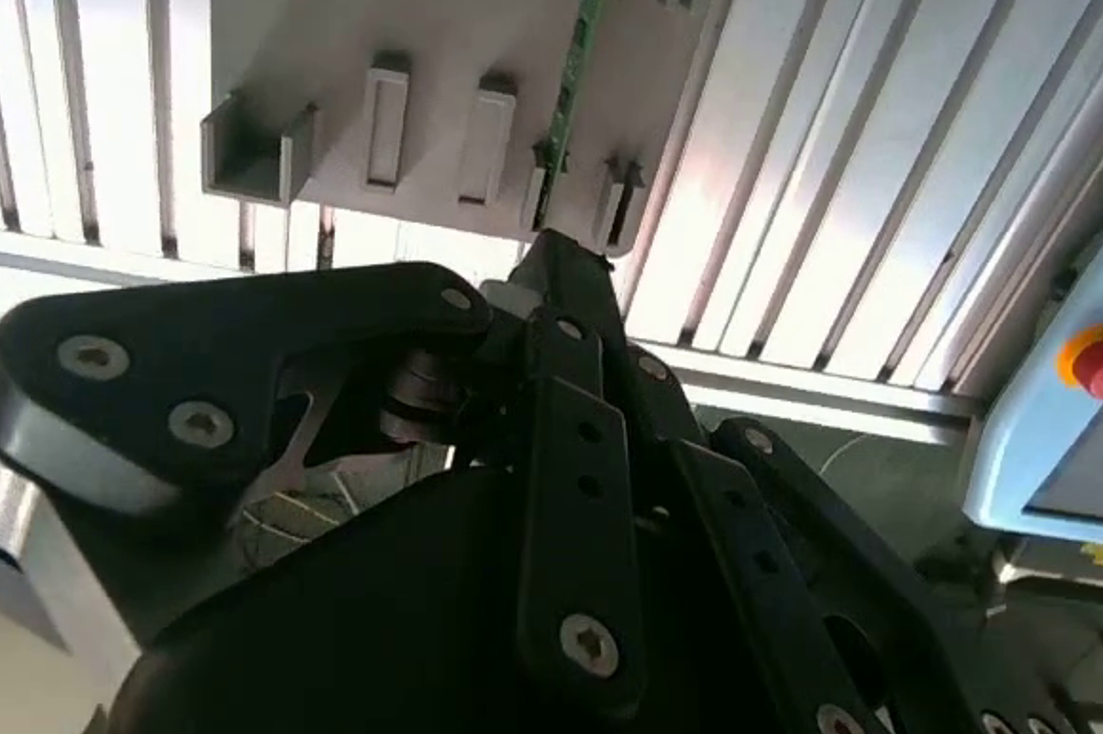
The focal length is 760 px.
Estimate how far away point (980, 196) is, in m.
0.37
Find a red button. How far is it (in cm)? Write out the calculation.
Position in the image: (1098, 366)
Opposite edges: (1099, 341), (1099, 398)
Size in pixels = 398 - 341 = 57 px
Physical size ≈ 2.7 cm
Distance = focal length * physical size / size in pixels = 760 * 2.7 / 57 = 36.0 cm
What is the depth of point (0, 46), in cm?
33.3
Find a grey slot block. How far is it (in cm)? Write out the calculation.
Position in the image: (489, 128)
Opposite edges: (474, 204), (499, 81)
Size in pixels = sqrt((499 - 474)^2 + (204 - 81)^2) = 126 px
Physical size ≈ 5.7 cm
Distance = focal length * physical size / size in pixels = 760 * 5.7 / 126 = 34.4 cm
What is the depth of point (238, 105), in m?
0.34
